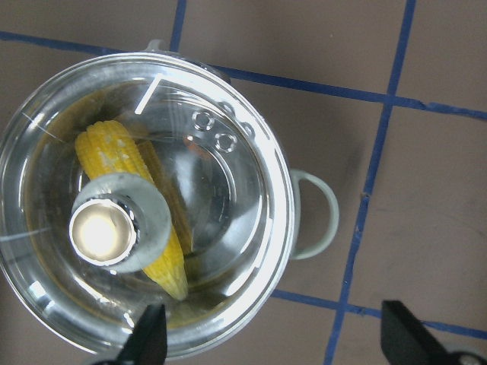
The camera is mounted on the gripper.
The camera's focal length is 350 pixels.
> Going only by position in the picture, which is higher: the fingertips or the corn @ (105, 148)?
the corn @ (105, 148)
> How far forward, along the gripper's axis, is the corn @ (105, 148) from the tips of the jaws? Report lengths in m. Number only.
0.164
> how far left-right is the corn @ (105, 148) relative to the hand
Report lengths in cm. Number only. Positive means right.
-13.7
